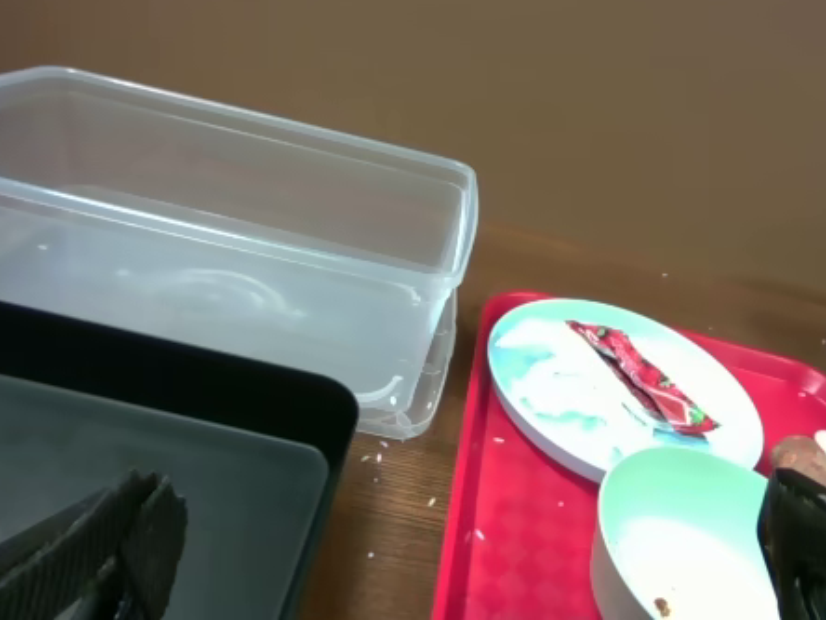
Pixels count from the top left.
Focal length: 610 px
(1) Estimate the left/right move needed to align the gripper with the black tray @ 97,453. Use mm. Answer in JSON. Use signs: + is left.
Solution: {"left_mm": 177}
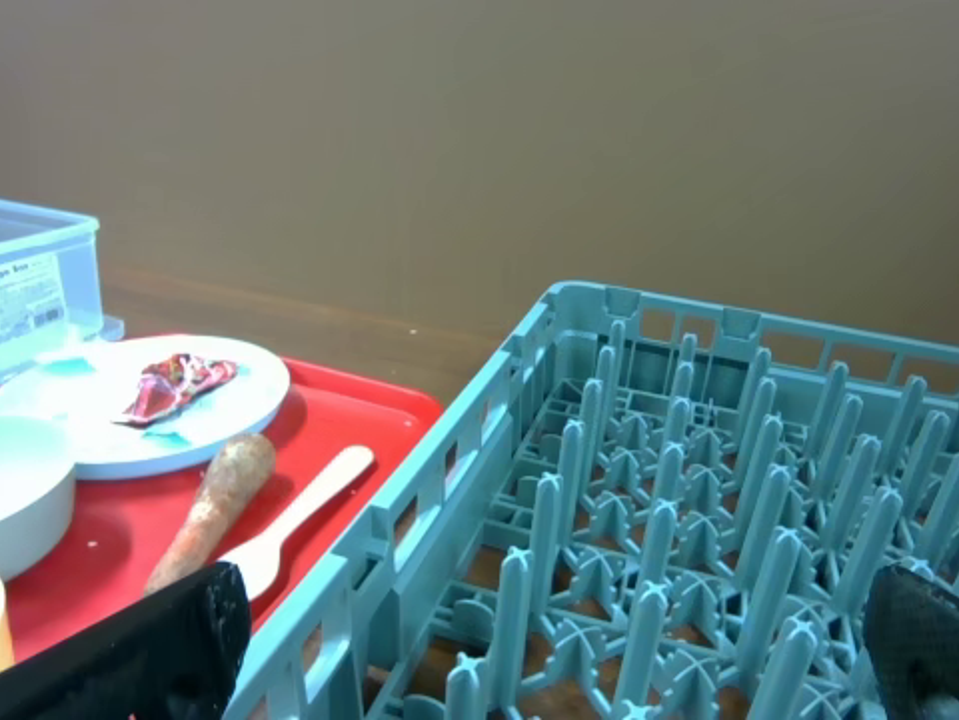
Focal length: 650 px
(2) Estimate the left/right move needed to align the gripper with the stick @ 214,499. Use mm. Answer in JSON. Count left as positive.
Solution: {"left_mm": 189}
